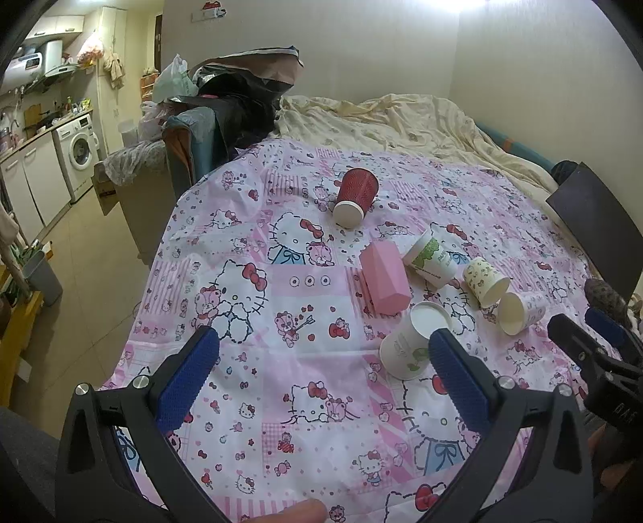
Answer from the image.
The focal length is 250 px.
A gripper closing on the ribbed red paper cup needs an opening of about 7.2 cm.
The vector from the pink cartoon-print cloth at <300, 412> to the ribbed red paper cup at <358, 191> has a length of 40.2 cm.
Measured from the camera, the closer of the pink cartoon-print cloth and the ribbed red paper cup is the pink cartoon-print cloth.
